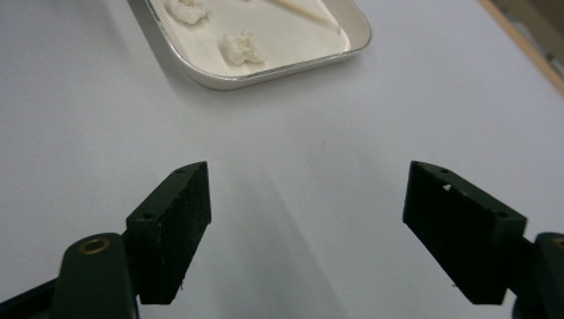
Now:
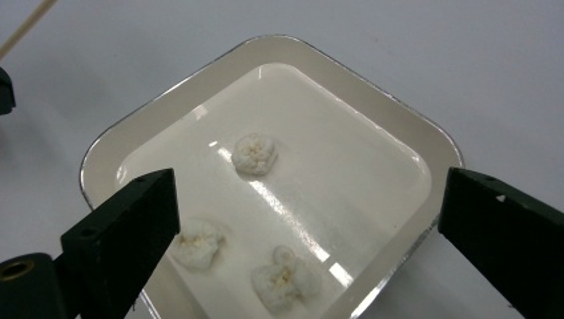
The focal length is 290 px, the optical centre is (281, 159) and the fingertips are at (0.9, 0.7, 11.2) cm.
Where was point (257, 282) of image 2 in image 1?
[229, 41]
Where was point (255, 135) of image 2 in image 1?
out of view
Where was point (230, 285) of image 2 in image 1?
[206, 42]
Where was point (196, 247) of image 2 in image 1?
[190, 6]
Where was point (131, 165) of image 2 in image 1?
out of view
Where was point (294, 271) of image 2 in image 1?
[253, 43]
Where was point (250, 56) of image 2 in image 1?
out of view
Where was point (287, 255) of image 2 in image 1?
[250, 34]
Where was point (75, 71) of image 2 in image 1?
out of view
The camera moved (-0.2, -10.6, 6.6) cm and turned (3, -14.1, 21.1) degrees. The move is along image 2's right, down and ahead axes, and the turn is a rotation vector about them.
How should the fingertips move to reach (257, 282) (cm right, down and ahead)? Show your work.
Same point in image 1: (229, 41)
Lens distortion: small
Without the rotation = (229, 41) rotated by (-3, 14.1, -21.1) degrees = (265, 74)
Disparity in y = 74 − 282 = -208 px
Pixels from centre = 74 − 159 = -85 px
Depth = (focal length × move down − pixels from centre × move ahead) ÷ disparity = (290 × (-10.6) − (-85) × 6.6) ÷ (-208) = (-3074 − (-561)) ÷ (-208) = -2513 ÷ (-208) = 12.1 cm
Right of the camera = (x − centre x) × depth ÷ focal length = (257 − 281) × 12.1 ÷ 290 = -1.0 cm
Down from the camera = (y − centre y) × depth ÷ focal length = (282 − 159) × 12.1 ÷ 290 = 5.1 cm
From the fingertips = (right, down, depth) − fingertips = (-1.0, 5.1, 12.1) − (0.9, 0.7, 11.2) = (-1.9, 4.4, 0.9) cm
Would closing now pinch that exact spot? no
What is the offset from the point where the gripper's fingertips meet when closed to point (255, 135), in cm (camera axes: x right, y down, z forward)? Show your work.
Same point in image 1: out of view, so can't triangulate
Estimated depth ≈ 15.9 cm
Right of the camera = (x − centre x) × depth ÷ focal length = (255 − 281) × 15.9 ÷ 290 = -1.4 cm
Down from the camera = (y − centre y) × depth ÷ focal length = (135 − 159) × 15.9 ÷ 290 = -1.3 cm
From the fingertips = (right, down, depth) − fingertips = (-1.4, -1.3, 15.9) − (0.9, 0.7, 11.2) = (-2.3, -2.0, 4.7) cm
Would closing now pinch that exact spot? no
